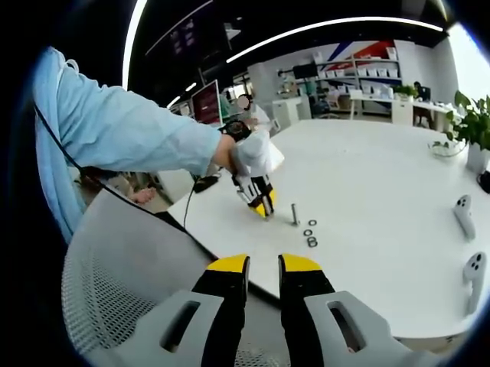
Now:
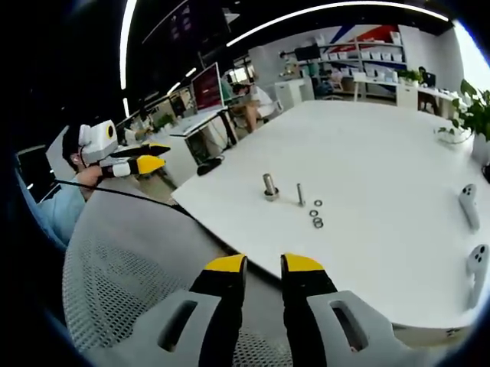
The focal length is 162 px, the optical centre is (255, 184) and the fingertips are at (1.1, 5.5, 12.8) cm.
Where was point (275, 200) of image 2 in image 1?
[270, 220]
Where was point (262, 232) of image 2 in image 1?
[257, 251]
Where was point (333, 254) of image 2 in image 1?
[327, 271]
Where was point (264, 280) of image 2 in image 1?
[263, 299]
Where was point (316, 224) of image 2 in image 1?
[311, 244]
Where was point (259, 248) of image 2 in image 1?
[256, 269]
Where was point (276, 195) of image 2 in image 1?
[271, 215]
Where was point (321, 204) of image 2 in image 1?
[315, 224]
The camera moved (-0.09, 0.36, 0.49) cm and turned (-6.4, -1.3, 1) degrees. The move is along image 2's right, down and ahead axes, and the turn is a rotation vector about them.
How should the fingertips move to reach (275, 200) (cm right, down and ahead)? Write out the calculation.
Match in image 1: (270, 220)
Lens distortion: small
Without the rotation = (270, 220) rotated by (6.4, 1.3, -1) degrees = (274, 201)
Parallax in x = 274 - 275 = -1 px, too small to triangulate
Depth ≈ 38.9 cm
Right of the camera ≈ 4.7 cm
Down from the camera ≈ 4.0 cm
Offset = (right, down, depth) - fingertips = (4.7, 4.0, 38.9) - (1.1, 5.5, 12.8) = (3.6, -1.5, 26.1) cm
Between the fingers? no
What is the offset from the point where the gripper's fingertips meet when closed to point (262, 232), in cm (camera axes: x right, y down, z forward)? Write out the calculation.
Match in image 1: (257, 251)
Lens distortion: small
Without the rotation = (257, 251) rotated by (6.4, 1.3, -1) degrees = (262, 231)
Parallax in y = 231 - 232 = -1 px, too small to triangulate
Depth ≈ 32.7 cm
Right of the camera ≈ 1.3 cm
Down from the camera ≈ 10.0 cm
Offset = (right, down, depth) - fingertips = (1.3, 10.0, 32.7) - (1.1, 5.5, 12.8) = (0.2, 4.5, 19.9) cm
Between the fingers? no
